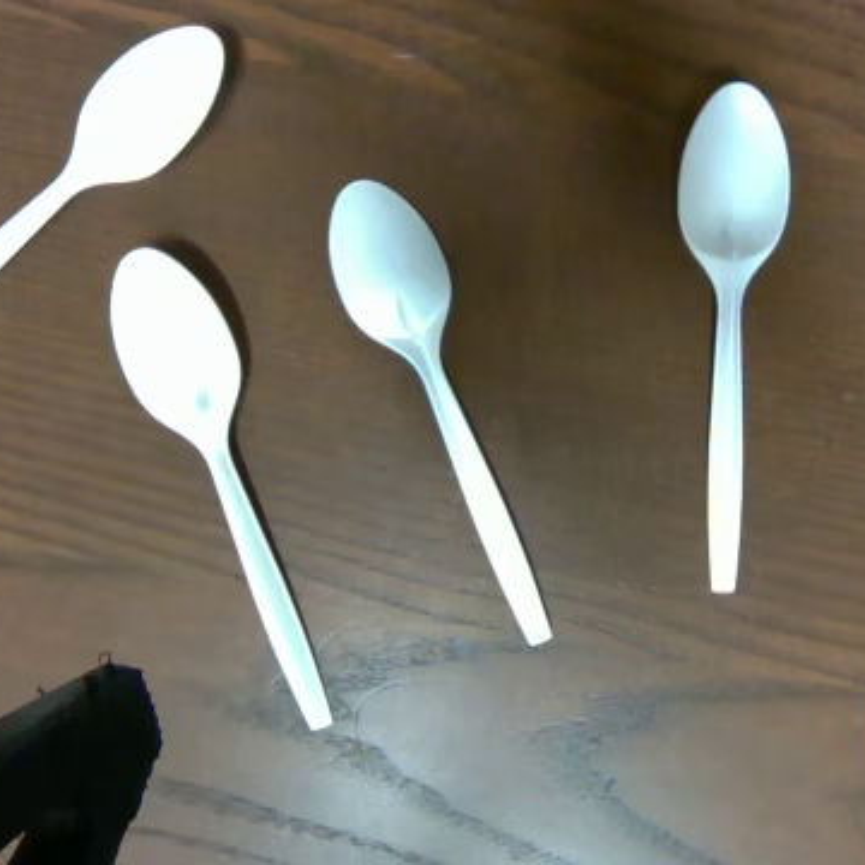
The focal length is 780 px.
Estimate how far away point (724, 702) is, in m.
0.265
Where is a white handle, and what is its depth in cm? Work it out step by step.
Position in the image: (258, 563)
Endpoints: (215, 455), (323, 725)
Apparent size = √((323 - 215)² + (725 - 455)²) = 291 px
Actual size ≈ 9.8 cm
Depth = focal length × actual size / apparent size = 780 × 9.8 / 291 = 26.3 cm
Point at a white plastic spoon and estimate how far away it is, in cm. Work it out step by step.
Position in the image: (734, 171)
Endpoints: (734, 82), (734, 589)
Apparent size = 589 - 82 = 507 px
Actual size ≈ 16.9 cm
Depth = focal length × actual size / apparent size = 780 × 16.9 / 507 = 26.0 cm
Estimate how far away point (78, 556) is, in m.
0.264
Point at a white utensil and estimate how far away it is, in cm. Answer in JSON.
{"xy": [147, 106], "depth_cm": 25.9}
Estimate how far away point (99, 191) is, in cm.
26.8
